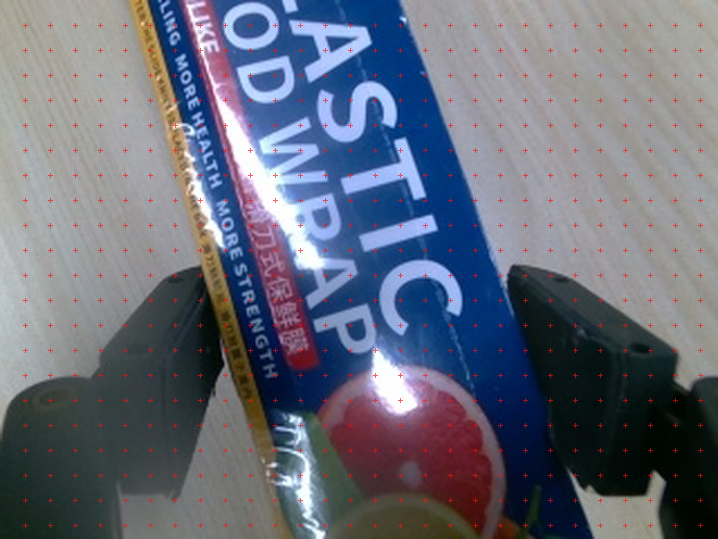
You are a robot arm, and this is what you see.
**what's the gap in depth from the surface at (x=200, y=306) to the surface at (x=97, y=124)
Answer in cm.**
Roughly 5.7 cm farther from the camera.

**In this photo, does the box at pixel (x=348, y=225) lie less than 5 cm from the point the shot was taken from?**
No

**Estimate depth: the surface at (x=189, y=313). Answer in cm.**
That's 8.0 cm.

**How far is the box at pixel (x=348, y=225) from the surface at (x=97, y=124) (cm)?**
10.4 cm

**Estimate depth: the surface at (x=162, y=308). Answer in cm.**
Roughly 8.0 cm.

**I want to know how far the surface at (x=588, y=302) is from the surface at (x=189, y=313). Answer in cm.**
Straight line: 6.7 cm.

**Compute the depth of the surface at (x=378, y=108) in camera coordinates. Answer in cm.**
Close to 8.0 cm.

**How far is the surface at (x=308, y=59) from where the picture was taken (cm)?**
About 8.0 cm.

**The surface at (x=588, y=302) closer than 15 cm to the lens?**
Yes

